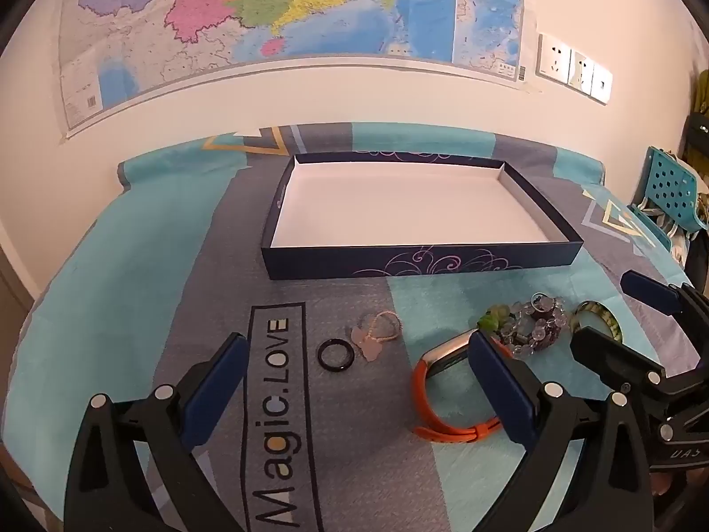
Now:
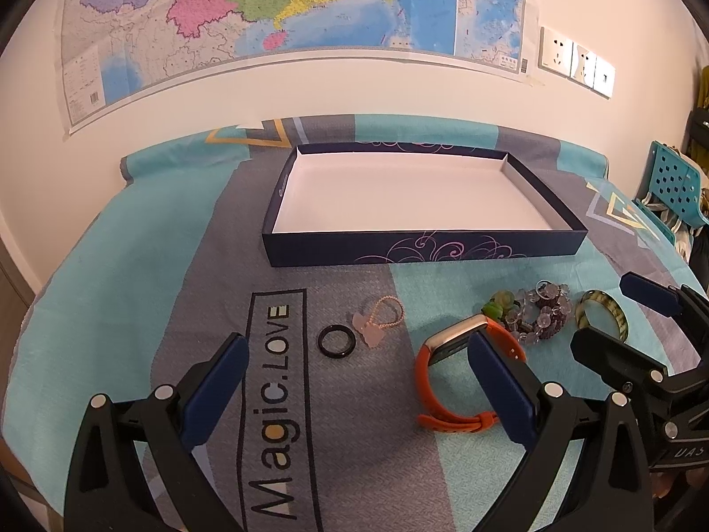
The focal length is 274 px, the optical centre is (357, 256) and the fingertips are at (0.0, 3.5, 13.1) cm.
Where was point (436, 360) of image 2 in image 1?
[433, 373]
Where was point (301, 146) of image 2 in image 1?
[299, 155]
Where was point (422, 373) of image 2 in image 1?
[419, 386]
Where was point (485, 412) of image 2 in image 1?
[480, 424]
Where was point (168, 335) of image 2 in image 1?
[168, 348]
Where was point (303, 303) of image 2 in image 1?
[302, 316]
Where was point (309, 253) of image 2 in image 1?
[307, 266]
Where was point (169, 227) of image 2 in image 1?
[166, 236]
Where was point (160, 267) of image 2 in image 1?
[158, 278]
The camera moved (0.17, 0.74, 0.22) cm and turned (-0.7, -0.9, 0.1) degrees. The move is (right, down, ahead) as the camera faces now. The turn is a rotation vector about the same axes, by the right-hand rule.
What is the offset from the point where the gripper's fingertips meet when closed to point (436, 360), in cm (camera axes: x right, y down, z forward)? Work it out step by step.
Same point in image 1: (433, 373)
Lens distortion: small
Corrected for the turn = (433, 373) rotated by (0.7, 0.9, -0.1) degrees = (437, 369)
Disparity in y = 369 − 360 = 9 px, too small to triangulate
Depth ≈ 14.3 cm
Right of the camera ≈ 4.5 cm
Down from the camera ≈ 5.9 cm
From the fingertips = (right, down, depth) − fingertips = (4.5, 5.9, 14.3) − (0.0, 3.5, 13.1) = (4.5, 2.4, 1.2) cm
Between the fingers? no
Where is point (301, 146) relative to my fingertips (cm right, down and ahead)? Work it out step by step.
Same point in image 1: (299, 155)
Lens distortion: small
Corrected for the turn = (299, 155) rotated by (0.7, 0.9, -0.1) degrees = (303, 152)
Disparity in y = 152 − 146 = 6 px, too small to triangulate
Depth ≈ 31.7 cm
Right of the camera ≈ -6.9 cm
Down from the camera ≈ -13.8 cm
From the fingertips = (right, down, depth) − fingertips = (-6.9, -13.8, 31.7) − (0.0, 3.5, 13.1) = (-6.9, -17.3, 18.6) cm
Between the fingers? no
